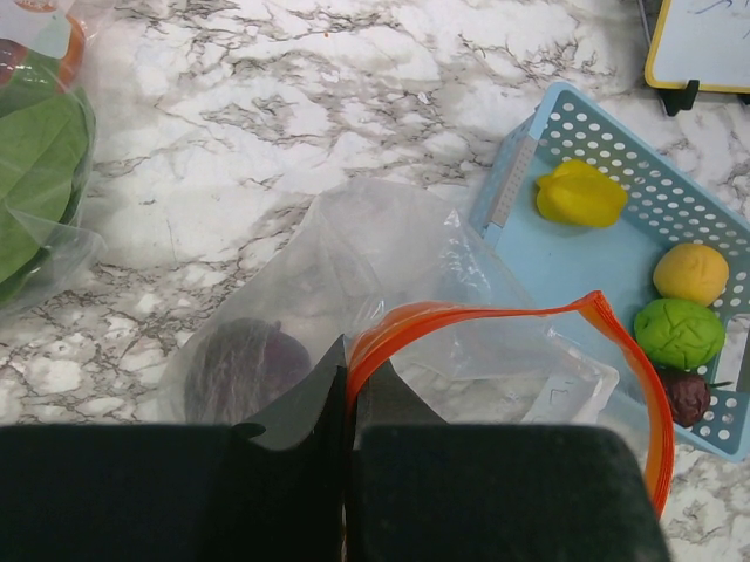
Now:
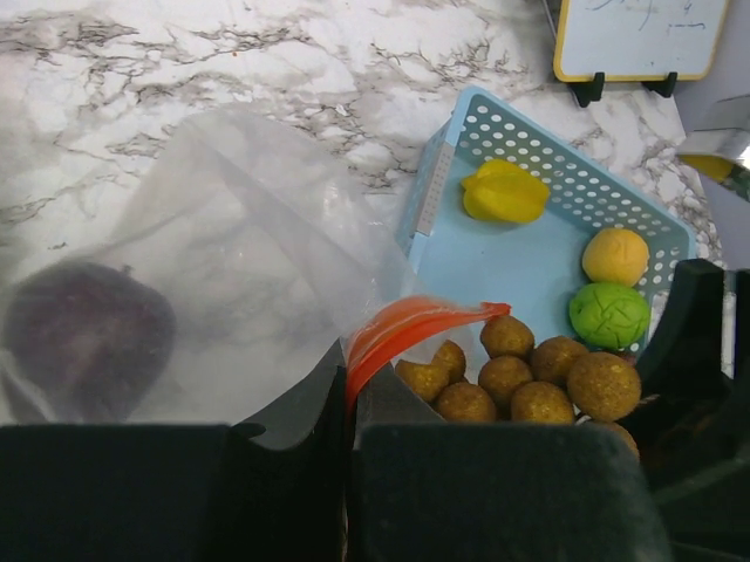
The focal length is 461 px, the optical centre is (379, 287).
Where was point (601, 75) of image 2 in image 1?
[695, 83]
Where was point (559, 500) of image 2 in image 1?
on the gripper
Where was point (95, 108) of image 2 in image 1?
[194, 76]
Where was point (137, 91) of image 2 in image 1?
[233, 64]
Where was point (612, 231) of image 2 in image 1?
[690, 246]
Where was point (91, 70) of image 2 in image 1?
[194, 41]
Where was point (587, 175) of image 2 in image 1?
[671, 184]
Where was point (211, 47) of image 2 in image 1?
[305, 26]
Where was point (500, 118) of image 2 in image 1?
[586, 118]
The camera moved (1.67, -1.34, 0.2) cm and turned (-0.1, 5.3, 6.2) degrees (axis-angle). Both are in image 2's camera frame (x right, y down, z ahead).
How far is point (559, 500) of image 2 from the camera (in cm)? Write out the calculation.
Same point in image 1: it moves with the camera, so can't triangulate
Depth: about 3.0 cm
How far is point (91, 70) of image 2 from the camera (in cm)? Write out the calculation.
Same point in image 1: (194, 41)
Lens distortion: small
Corrected for the turn = (194, 41) rotated by (0.1, -5.3, -6.2) degrees = (115, 53)
Disparity in x = 115 - 91 = 24 px
Pixels from centre = 115 - 379 = -264 px
Depth = (focal length * move right - pixels from centre * move ahead) / disparity = (461 * 1.67 - (-264) * 0.2) / 24 = (769.87 - (-52.8)) / 24 = 822.67 / 24 = 34.3 cm
